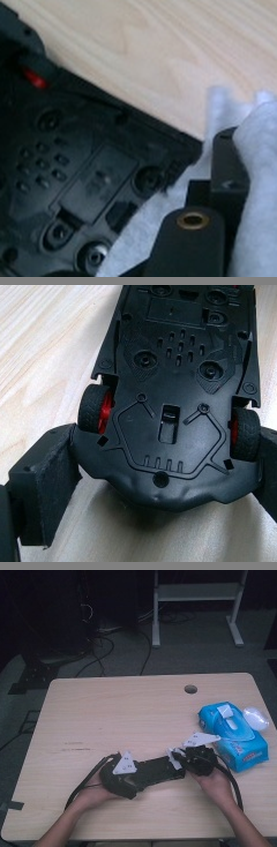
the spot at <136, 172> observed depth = 13.1 centimeters
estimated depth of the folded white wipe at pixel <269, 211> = 7.1 centimeters
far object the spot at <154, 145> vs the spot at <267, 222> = The spot at <154, 145>
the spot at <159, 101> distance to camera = 18.6 centimeters
